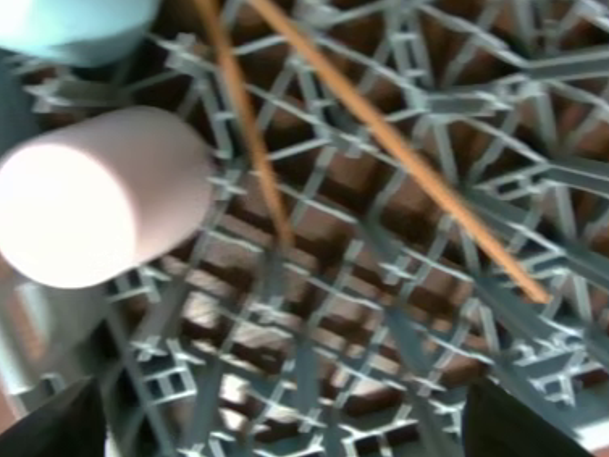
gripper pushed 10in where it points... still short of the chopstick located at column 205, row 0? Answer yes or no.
No
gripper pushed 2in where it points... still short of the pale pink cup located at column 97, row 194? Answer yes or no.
Yes
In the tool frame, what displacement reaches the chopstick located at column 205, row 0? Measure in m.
You'd move 0.043m to the left, 0.067m up and 0.203m forward.
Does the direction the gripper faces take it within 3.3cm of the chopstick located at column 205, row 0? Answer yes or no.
No
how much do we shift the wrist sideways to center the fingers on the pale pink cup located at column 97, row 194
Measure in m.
Should be 0.069m to the left.
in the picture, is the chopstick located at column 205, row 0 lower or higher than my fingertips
The chopstick located at column 205, row 0 is higher in the picture.
